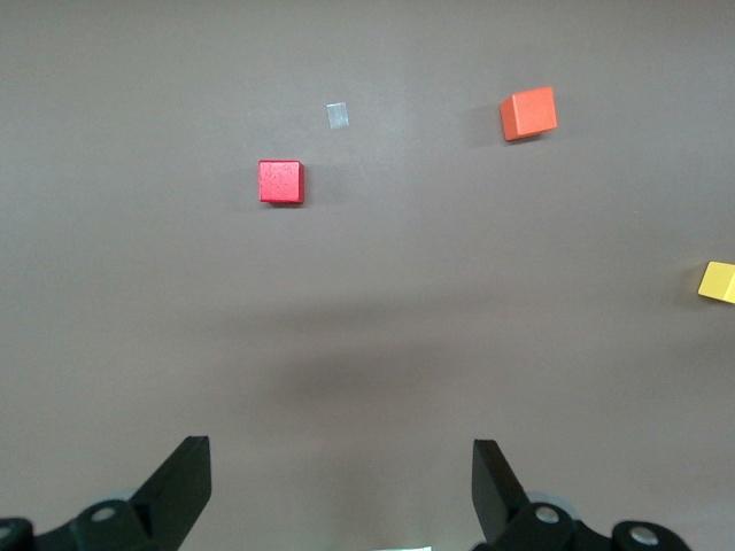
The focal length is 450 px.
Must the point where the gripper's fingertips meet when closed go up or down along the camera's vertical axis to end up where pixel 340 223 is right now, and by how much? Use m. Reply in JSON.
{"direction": "up", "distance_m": 0.138}

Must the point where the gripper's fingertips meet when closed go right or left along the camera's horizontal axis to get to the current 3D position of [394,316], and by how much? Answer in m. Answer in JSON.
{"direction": "right", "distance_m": 0.043}

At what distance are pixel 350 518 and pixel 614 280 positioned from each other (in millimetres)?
521

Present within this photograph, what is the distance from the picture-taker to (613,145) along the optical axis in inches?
23.32

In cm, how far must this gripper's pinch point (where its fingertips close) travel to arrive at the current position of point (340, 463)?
53.0

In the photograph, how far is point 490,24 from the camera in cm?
56.1

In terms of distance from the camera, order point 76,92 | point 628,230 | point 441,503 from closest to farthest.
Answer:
point 76,92 < point 628,230 < point 441,503

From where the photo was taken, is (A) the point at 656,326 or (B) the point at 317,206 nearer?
(B) the point at 317,206

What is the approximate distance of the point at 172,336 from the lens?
0.61 metres

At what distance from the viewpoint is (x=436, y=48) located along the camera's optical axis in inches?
22.15

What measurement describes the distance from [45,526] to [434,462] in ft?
1.90

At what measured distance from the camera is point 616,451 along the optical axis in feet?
2.20

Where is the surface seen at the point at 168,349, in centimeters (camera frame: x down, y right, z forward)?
(9.5, -28.0, 61.2)

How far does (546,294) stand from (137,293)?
22.09 inches

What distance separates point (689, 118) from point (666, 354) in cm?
32.9

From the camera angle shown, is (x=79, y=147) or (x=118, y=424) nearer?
(x=79, y=147)

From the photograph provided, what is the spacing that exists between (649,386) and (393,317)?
15.65 inches

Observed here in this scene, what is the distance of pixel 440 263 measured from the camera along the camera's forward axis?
1.997 ft

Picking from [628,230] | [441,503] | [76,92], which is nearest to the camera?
[76,92]

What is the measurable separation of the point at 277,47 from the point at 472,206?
0.32 m

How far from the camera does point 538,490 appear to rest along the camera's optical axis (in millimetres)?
674

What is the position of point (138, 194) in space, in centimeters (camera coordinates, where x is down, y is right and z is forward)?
(-11.2, -30.3, 57.5)

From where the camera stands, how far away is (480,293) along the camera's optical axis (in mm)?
618

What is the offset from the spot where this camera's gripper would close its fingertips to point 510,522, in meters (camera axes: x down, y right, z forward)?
(-0.002, 0.045, -0.055)

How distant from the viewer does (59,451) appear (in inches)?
24.77

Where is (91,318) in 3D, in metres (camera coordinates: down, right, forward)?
(0.052, -0.380, 0.599)

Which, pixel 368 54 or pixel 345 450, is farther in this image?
pixel 345 450
